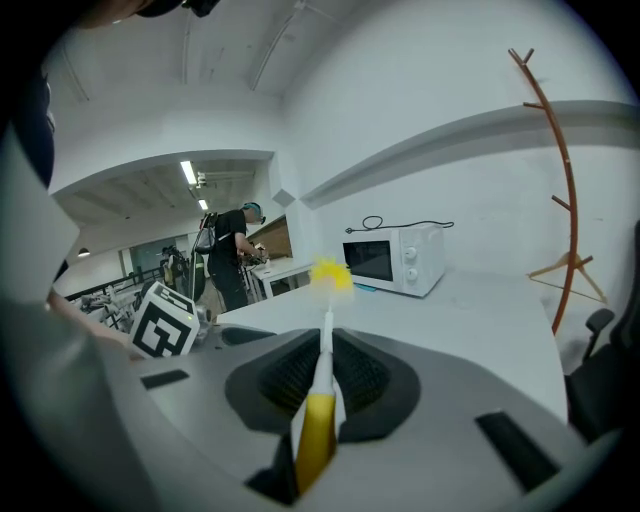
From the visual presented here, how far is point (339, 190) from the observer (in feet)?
4.38

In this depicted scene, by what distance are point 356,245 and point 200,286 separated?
1172 millimetres

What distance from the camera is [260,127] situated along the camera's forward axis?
1432mm

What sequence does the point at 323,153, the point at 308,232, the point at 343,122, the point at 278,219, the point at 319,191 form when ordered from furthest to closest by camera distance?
1. the point at 278,219
2. the point at 308,232
3. the point at 319,191
4. the point at 323,153
5. the point at 343,122

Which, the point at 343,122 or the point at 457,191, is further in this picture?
the point at 343,122

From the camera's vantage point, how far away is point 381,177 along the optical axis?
979mm

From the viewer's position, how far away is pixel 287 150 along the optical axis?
159.0cm

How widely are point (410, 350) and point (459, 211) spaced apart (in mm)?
926

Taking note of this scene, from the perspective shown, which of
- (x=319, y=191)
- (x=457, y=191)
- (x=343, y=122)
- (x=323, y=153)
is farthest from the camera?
(x=319, y=191)

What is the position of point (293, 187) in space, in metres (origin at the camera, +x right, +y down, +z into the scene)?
(-0.364, -0.759, 1.633)

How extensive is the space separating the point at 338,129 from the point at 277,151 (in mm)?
886

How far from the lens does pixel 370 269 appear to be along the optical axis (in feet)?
2.06

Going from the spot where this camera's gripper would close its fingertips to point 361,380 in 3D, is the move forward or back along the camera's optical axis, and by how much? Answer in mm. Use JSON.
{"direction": "back", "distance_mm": 37}

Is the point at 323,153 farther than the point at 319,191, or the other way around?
the point at 319,191

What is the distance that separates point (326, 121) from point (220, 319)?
1587mm

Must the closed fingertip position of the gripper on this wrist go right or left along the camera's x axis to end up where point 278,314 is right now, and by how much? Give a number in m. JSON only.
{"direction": "left", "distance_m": 0.174}

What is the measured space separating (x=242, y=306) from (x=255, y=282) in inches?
24.06

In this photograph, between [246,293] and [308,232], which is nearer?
[246,293]

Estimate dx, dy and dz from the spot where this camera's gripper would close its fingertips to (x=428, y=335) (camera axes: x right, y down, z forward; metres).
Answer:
(0.261, 0.149, 0.196)

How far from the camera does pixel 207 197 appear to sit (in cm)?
367.1

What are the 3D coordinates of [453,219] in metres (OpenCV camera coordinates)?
(0.702, -0.187, 0.671)

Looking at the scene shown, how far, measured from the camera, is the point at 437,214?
0.74 meters

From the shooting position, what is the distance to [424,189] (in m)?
0.77

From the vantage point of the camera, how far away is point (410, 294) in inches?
20.50

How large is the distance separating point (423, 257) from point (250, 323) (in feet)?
2.13

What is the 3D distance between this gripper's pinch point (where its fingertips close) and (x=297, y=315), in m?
0.47

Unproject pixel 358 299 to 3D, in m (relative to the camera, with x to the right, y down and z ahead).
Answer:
(0.131, 0.181, 0.574)
